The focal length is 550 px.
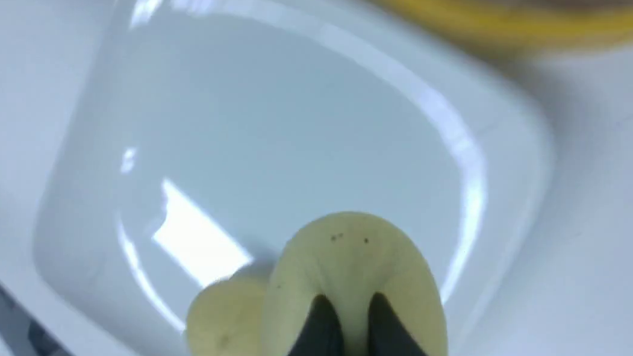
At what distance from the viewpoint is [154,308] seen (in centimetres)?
34.1

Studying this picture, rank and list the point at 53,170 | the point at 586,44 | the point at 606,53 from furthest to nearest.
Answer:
the point at 53,170 > the point at 606,53 > the point at 586,44

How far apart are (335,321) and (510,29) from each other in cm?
17.2

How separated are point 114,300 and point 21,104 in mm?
144

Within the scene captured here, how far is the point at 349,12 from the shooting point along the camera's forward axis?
10.98 inches

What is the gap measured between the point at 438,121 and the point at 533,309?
103 millimetres

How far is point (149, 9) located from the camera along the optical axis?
0.331m

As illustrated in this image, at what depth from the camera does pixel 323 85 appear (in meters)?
0.288

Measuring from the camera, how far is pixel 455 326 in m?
0.278

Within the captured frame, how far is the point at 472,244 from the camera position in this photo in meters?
0.269

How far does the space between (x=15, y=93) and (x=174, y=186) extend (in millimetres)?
137

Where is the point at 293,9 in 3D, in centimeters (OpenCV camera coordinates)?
(-1.2, -9.0, 29.4)

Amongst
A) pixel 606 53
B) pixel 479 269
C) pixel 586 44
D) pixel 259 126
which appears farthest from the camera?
pixel 259 126

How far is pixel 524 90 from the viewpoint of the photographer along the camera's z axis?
0.262 metres

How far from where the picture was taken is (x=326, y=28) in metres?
0.282

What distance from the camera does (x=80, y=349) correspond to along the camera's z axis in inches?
14.44

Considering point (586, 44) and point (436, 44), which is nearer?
point (586, 44)

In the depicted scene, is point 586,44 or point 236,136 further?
point 236,136

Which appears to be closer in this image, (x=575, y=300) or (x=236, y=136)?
(x=575, y=300)

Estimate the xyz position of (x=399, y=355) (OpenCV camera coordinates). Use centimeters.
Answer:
(1.3, 2.8, 8.7)

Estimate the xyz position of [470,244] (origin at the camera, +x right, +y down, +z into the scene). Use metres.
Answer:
(0.077, 0.033, 0.269)

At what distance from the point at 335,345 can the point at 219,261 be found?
0.786ft
